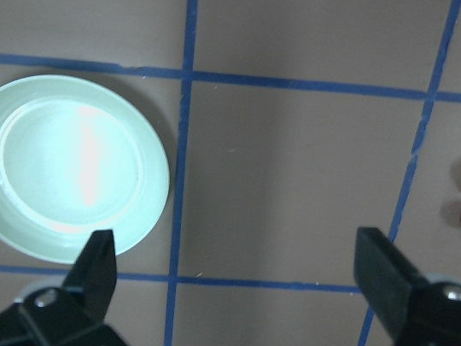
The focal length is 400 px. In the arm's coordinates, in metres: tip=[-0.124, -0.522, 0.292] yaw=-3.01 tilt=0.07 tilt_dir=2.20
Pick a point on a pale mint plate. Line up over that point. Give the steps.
Pale mint plate: pixel (61, 161)
Spot straight below the gripper: (214, 115)
Gap right in the picture ≈ -0.153 m
Gap up in the picture ≈ -0.042 m
Picture right, in the arm's axes = (cos(yaw), sin(yaw)) = (cos(-3.01), sin(-3.01)) = (-0.991, -0.131)
Picture up, in the arm's axes = (-sin(yaw), cos(yaw)) = (0.131, -0.991)
Move = gap right × picture right + gap up × picture up = -0.153 × (-0.991, -0.131) + (-0.042) × (0.131, -0.991) = (0.146, 0.062) m
Target = tip + move = (-0.124, -0.522) + (0.146, 0.062) = (0.022, -0.460) m
Distance to move = √(0.146² + 0.062²) = 0.159 m
Lined up to begin with (within 0.02 m)? 0.159 ≥ 0.02, so no
